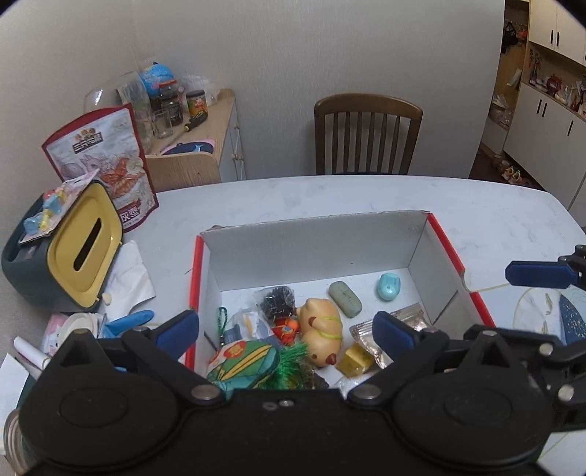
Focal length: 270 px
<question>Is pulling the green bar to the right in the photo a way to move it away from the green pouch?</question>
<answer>Yes.</answer>
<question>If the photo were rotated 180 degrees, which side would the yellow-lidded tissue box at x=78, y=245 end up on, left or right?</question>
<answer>Right.</answer>
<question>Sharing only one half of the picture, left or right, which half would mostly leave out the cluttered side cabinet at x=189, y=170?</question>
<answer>Right.</answer>
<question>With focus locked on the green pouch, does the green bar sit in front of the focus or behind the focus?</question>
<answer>Behind the focus.</answer>
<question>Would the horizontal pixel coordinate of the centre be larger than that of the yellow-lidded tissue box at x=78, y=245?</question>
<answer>Yes.</answer>
